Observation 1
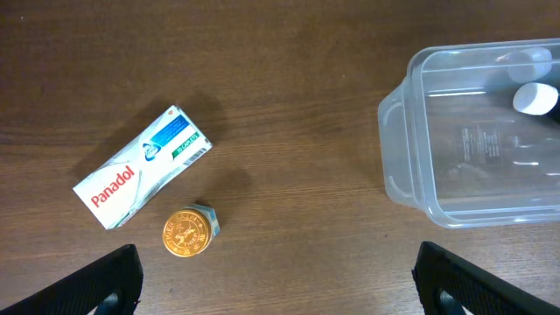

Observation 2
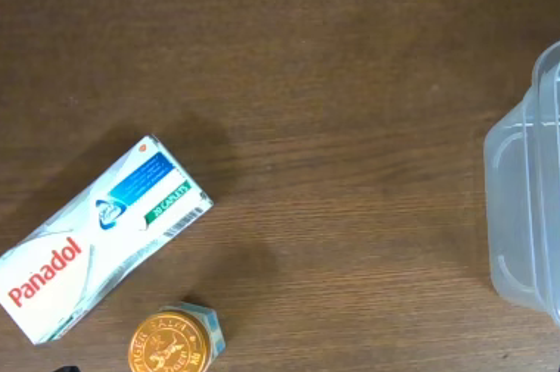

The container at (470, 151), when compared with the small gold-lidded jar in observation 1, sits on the right.
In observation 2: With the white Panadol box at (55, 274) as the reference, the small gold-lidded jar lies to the right in the picture.
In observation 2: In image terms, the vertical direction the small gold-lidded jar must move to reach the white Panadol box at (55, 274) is up.
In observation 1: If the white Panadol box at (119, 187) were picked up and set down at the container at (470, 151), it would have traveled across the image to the right.
